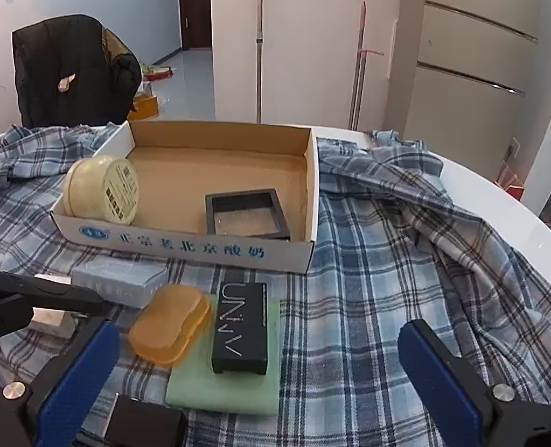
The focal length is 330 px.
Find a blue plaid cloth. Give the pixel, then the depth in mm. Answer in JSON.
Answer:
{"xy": [364, 296], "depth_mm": 260}

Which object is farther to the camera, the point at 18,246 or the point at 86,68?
the point at 86,68

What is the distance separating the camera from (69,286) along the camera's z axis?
179 millimetres

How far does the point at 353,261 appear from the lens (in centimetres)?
28.9

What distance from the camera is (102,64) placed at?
1.233 metres

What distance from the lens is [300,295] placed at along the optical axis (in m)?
0.257

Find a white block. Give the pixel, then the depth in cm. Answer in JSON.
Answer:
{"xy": [50, 318], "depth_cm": 19.7}

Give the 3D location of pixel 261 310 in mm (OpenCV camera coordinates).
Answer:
(-9, 58, 216)

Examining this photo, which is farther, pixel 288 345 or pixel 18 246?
pixel 18 246

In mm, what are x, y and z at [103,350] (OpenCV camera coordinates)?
(-55, 42, 91)

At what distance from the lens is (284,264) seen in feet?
0.877

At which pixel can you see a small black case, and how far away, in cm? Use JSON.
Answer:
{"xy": [147, 425], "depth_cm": 14.6}

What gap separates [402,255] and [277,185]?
15.2 cm

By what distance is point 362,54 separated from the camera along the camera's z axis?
4.239 feet

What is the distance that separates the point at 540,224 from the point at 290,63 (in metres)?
1.499

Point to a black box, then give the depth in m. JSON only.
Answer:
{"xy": [241, 328], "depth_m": 0.203}

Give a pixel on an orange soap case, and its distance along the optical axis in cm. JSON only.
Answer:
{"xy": [168, 331], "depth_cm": 19.7}

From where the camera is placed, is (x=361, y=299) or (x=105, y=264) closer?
(x=105, y=264)

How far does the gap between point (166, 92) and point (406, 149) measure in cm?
275.9

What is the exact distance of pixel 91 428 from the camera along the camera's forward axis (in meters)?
0.156

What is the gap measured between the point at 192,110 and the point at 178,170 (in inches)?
86.00

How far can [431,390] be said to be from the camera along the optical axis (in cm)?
8.1
